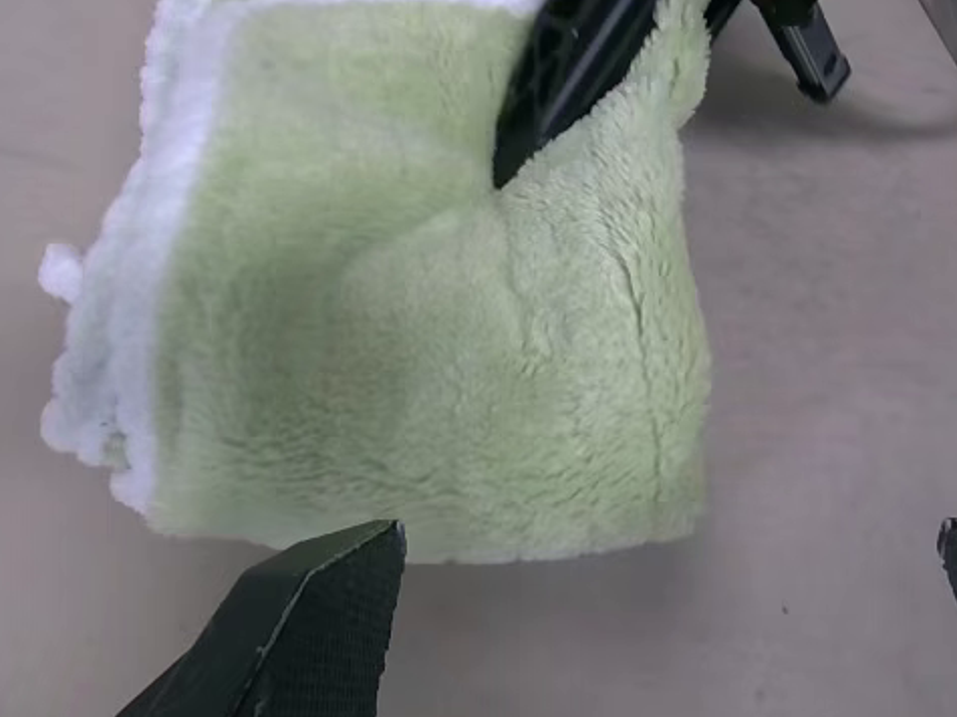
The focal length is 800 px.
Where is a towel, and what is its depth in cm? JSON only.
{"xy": [331, 333], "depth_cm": 13.3}
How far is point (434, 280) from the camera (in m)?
0.14
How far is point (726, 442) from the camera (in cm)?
16.6
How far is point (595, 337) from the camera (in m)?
0.14
